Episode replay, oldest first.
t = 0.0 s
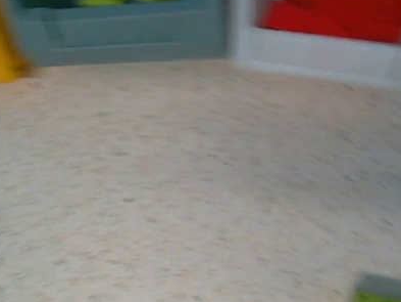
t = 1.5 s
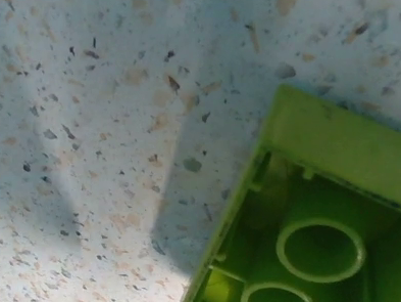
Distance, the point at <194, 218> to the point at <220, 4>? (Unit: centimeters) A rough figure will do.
5 centimetres
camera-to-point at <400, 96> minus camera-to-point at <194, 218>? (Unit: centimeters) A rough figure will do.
-3 centimetres
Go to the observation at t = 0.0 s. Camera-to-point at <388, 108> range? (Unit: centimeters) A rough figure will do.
28 centimetres
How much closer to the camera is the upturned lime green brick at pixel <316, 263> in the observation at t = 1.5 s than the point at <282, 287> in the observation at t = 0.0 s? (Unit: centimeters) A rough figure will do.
20 centimetres
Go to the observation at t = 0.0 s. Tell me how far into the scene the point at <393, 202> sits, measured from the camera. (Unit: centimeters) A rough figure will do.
26 centimetres
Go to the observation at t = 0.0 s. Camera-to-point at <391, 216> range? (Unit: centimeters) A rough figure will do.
26 centimetres
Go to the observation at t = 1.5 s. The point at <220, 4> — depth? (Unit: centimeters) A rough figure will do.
7 centimetres
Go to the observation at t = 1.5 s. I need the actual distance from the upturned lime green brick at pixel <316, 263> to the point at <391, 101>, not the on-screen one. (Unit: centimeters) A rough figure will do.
3 centimetres
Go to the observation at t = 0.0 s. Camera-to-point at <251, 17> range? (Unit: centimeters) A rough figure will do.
26 centimetres
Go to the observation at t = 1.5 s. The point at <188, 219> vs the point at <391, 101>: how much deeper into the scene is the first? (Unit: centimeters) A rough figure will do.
3 centimetres
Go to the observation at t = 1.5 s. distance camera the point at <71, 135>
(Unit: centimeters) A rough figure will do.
9 centimetres
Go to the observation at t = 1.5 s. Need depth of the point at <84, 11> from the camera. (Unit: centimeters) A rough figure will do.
7 centimetres
